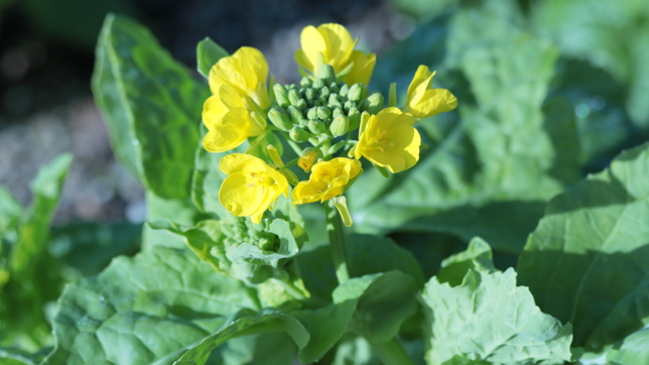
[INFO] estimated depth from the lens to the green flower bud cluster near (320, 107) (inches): 9.5
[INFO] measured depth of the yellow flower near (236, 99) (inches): 9.6
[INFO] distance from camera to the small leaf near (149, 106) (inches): 11.3
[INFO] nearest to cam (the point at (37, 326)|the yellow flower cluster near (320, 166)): yellow flower cluster near (320, 166)
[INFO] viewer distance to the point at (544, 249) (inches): 10.9
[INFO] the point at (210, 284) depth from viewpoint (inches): 10.7
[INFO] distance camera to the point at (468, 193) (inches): 12.2
